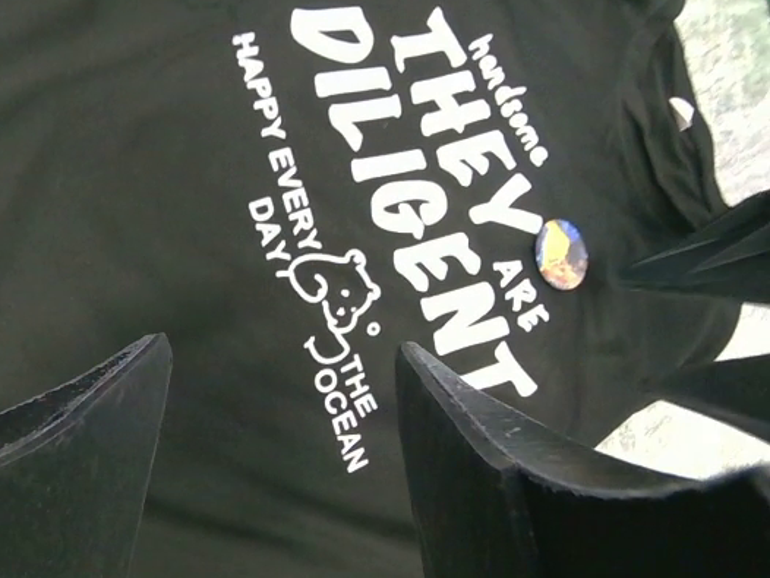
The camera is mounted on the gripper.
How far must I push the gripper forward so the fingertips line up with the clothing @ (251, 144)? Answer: About 16.3 cm.
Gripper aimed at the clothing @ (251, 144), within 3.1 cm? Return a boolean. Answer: False
